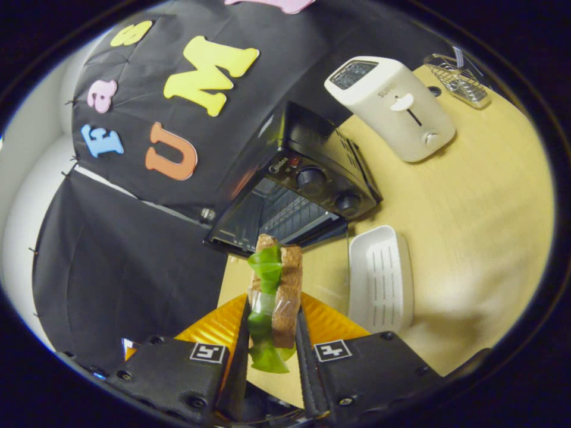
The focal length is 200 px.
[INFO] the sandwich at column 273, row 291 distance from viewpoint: 4.2 inches
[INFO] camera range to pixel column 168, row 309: 36.5 inches
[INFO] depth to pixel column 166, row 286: 39.6 inches
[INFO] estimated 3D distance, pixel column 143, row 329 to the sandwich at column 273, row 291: 53.5 inches
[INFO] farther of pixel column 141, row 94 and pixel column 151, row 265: pixel column 151, row 265
